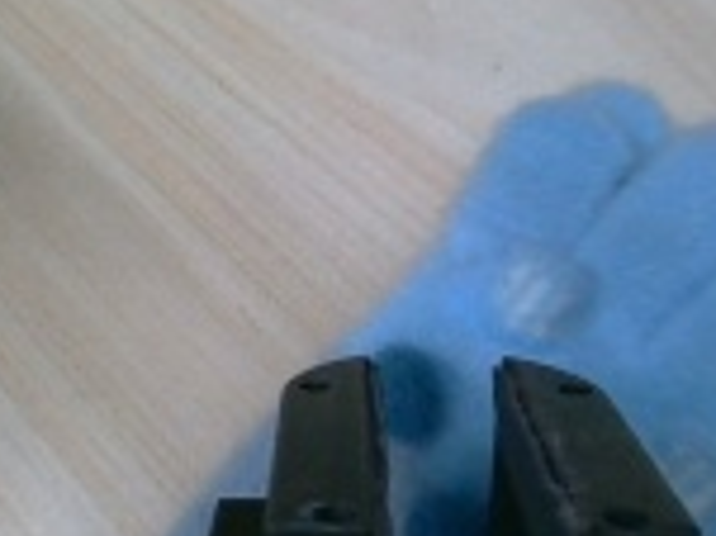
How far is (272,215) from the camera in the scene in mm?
166

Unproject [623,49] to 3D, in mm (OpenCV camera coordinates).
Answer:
(41, -34, 166)

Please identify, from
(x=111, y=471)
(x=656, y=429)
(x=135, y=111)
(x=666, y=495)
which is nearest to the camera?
(x=666, y=495)

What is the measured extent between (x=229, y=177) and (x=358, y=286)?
2.9 cm

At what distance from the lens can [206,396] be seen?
0.16 m

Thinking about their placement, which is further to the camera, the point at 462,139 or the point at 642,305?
the point at 462,139

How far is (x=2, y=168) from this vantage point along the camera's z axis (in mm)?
177

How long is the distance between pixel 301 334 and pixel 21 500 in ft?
0.17

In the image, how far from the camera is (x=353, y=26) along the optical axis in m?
0.17

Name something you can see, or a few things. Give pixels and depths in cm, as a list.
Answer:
- blue glove (704,367): 11.7 cm

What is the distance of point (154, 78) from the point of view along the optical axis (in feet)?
0.58

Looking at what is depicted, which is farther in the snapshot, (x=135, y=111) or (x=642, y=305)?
(x=135, y=111)

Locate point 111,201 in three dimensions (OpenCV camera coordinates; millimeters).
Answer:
(-41, -11, 172)

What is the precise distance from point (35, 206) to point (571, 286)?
9.5cm

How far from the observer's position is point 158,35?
0.594 ft

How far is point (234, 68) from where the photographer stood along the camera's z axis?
176 mm

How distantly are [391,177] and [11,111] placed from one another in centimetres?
6.9

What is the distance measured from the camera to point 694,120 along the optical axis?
0.16m
